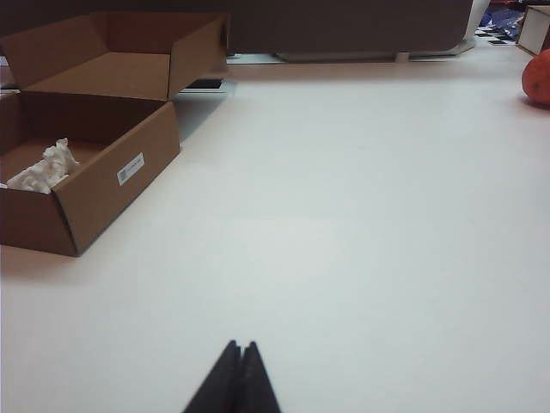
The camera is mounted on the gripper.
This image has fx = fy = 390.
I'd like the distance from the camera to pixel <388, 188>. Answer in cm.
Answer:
38.4
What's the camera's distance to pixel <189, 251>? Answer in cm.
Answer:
31.6
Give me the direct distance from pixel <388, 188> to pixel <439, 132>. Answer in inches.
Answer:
6.1
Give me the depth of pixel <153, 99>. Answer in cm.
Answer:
42.7
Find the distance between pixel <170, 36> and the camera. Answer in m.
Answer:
0.583
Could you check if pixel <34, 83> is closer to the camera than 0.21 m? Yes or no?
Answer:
No
